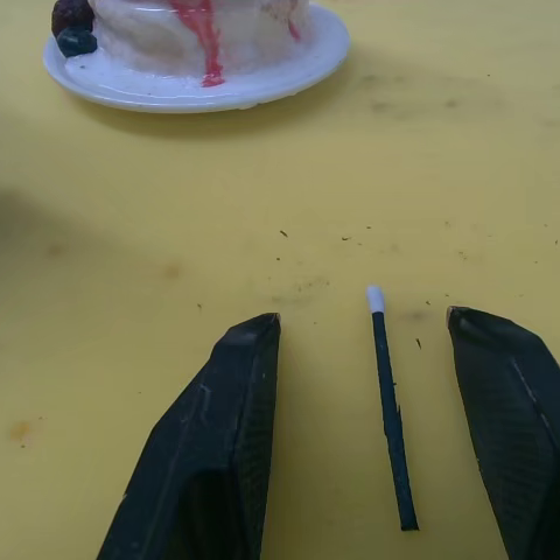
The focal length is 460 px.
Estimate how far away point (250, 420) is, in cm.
6.9
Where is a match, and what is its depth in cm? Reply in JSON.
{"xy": [386, 408], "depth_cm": 9.8}
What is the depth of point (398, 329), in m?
0.111
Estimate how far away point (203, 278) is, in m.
0.120
